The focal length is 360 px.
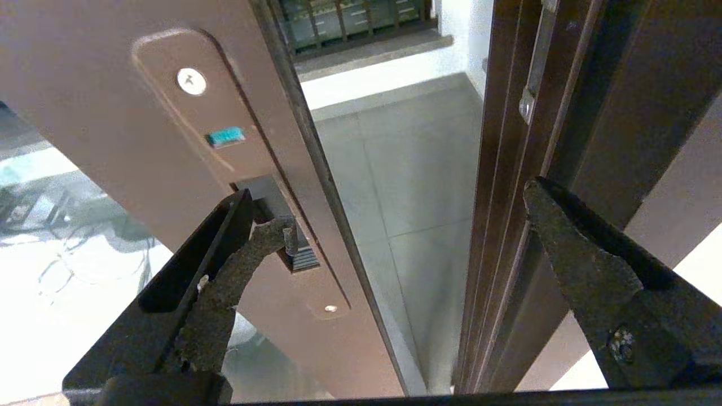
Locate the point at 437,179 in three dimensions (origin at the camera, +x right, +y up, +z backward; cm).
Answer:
(29.1, 10.4, -145.2)

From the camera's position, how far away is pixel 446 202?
1.381 meters

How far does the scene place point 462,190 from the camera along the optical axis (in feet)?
4.586

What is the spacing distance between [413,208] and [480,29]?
822mm

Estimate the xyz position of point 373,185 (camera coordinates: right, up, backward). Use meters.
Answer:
(0.038, 0.079, -1.491)

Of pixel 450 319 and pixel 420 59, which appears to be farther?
pixel 420 59

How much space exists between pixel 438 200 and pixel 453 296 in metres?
0.383

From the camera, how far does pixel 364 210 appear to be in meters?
1.430

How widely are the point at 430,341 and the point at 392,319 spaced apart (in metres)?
0.136

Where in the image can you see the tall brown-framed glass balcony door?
(113,102)

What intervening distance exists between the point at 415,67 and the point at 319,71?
1.531 feet

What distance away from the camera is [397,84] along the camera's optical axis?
5.951ft

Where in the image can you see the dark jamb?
(507,170)

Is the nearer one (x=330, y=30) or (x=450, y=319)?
(x=450, y=319)

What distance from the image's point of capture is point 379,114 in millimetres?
1716

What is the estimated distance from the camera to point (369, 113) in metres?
1.730

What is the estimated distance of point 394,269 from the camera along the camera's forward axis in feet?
4.166

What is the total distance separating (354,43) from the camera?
1759 mm
